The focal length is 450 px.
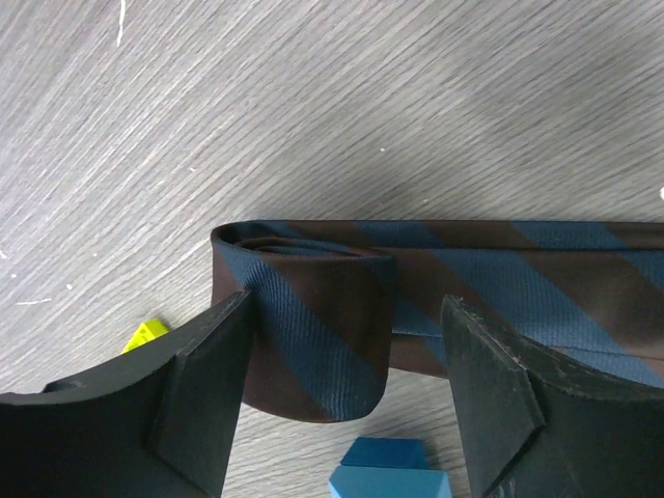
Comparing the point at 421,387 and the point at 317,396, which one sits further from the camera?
the point at 421,387

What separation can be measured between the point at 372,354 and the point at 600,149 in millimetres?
99

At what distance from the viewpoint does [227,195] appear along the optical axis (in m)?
0.21

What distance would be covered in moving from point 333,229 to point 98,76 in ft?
0.50

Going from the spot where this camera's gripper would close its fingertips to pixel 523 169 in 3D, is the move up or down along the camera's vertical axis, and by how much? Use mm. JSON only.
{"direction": "up", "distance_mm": 46}

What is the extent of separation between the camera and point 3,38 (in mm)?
259

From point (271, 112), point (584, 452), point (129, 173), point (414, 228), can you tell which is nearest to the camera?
point (584, 452)

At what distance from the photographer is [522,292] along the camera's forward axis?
0.15 metres

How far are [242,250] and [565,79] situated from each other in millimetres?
118

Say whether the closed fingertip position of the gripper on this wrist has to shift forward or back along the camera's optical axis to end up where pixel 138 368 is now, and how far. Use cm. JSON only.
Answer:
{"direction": "back", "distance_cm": 6.3}

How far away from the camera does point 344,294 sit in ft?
0.45

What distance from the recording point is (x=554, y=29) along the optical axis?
0.14 m

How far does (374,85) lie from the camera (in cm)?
17.0

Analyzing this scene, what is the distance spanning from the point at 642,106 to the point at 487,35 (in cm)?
5.4

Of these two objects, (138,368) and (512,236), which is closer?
(138,368)

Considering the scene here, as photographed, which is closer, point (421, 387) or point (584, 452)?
point (584, 452)

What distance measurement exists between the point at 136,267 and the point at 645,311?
0.23 meters

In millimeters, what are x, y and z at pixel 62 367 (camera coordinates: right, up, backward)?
(-178, -79, -303)

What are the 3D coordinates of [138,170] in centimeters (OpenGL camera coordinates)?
(-9.9, 4.0, -23.4)

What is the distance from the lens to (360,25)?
167 mm

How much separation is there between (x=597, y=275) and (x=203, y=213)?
0.17m

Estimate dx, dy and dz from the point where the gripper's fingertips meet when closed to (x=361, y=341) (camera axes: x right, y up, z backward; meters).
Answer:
(0.005, -0.010, 0.009)

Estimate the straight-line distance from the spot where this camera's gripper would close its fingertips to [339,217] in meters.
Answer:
0.05

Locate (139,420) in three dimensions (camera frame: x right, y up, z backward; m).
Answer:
(-0.031, -0.028, -0.073)

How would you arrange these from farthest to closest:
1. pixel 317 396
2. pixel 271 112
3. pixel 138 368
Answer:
1. pixel 271 112
2. pixel 317 396
3. pixel 138 368

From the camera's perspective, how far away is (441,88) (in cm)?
15.9

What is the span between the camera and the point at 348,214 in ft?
0.61
